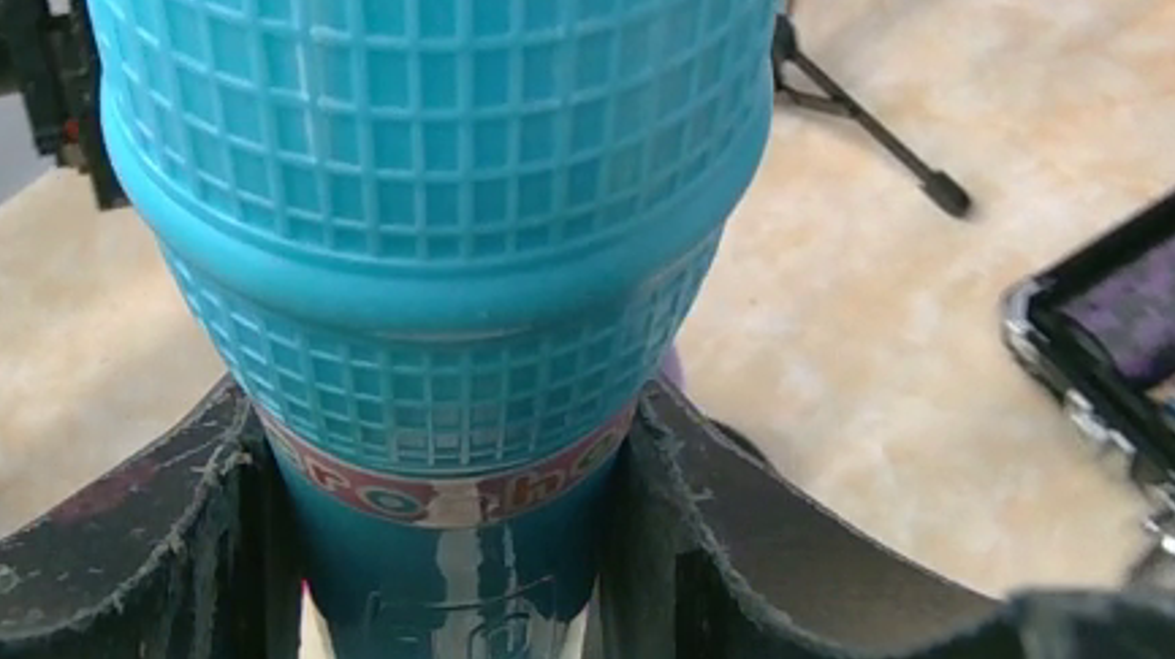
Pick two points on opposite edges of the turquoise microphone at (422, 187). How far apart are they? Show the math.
True size ≈ 4.2 cm
Edges: (126, 187), (744, 187)
Size in the image = 744 − 126 = 618 px
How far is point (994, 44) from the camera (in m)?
0.563
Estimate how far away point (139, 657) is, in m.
0.065
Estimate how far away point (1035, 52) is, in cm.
55.2
